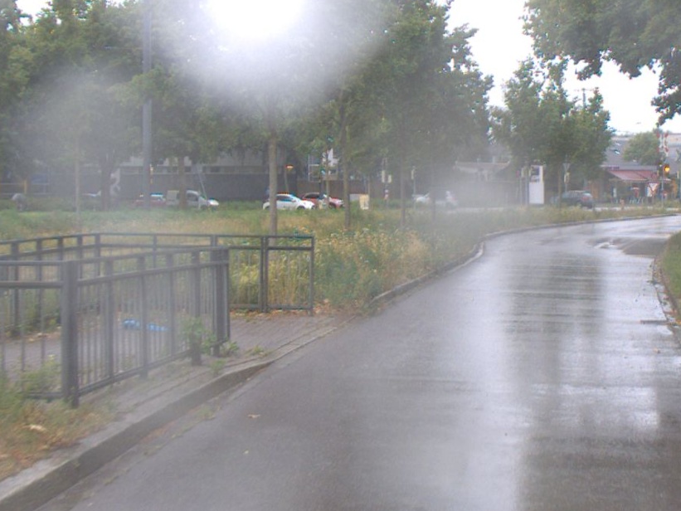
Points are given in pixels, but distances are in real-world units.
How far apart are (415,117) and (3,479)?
88.2ft

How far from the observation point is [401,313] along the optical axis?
1738 centimetres

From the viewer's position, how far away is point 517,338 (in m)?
14.5

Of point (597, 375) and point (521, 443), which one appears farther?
point (597, 375)

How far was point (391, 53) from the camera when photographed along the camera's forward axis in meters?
26.4

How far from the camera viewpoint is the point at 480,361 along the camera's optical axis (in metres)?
12.6

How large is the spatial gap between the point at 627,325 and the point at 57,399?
9.03 m

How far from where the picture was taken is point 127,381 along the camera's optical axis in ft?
33.1

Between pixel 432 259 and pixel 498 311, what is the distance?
22.0 ft

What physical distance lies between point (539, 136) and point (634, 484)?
5286 cm

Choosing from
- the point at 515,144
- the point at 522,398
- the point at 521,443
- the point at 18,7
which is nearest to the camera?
the point at 521,443

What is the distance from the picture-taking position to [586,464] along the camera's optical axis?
25.7ft

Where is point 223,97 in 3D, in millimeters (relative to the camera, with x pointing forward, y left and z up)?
(20025, 1722, 2233)

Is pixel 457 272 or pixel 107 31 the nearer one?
pixel 457 272

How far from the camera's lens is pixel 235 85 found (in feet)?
66.3

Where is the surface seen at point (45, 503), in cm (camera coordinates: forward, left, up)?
(683, 145, -117)

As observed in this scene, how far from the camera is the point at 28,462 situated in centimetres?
731

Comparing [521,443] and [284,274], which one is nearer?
[521,443]

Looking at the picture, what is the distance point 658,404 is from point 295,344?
4934mm

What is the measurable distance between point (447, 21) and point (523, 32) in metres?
6.29

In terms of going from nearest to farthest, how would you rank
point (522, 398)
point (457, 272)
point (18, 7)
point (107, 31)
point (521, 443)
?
point (521, 443) → point (522, 398) → point (457, 272) → point (18, 7) → point (107, 31)

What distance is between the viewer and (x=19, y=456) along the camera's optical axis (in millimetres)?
7311

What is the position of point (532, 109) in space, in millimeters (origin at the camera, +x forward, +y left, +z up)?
(59285, -8583, 6218)
